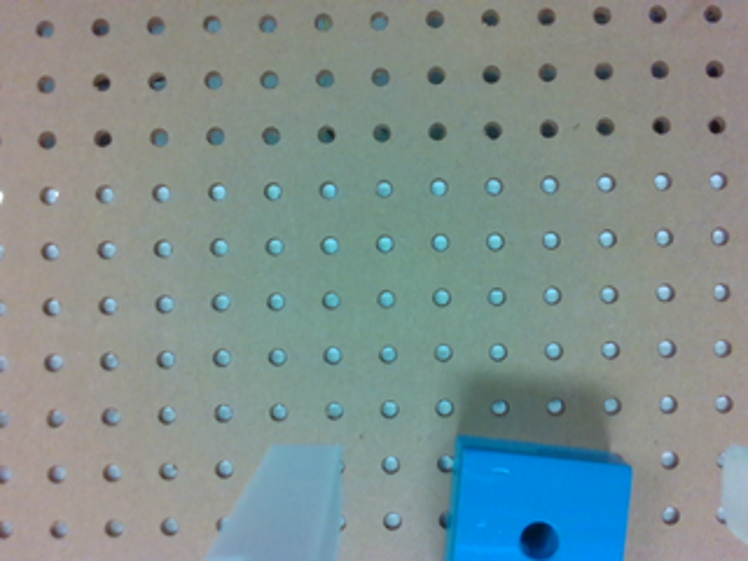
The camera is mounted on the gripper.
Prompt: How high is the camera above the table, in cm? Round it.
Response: About 32 cm

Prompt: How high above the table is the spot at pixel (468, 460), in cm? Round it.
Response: About 3 cm

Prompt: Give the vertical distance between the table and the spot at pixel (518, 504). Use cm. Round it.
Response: About 3 cm

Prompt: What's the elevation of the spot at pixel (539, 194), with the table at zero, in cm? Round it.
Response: About 0 cm

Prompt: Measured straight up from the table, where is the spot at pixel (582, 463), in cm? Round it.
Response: About 3 cm

